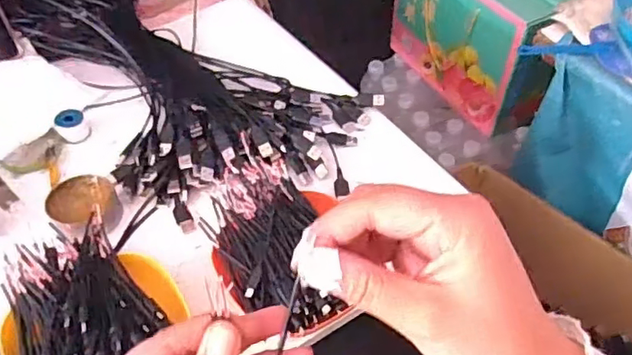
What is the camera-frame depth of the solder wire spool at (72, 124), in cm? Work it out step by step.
Edges: (53, 128), (91, 128)
True size across the view ≈ 4.2 cm
Apparent size = 91 − 53 = 38 px
Focal length ≈ 560 px
Distance from the camera = focal length × true size ÷ apparent size = 560 × 4.2 ÷ 38 = 61.9 cm
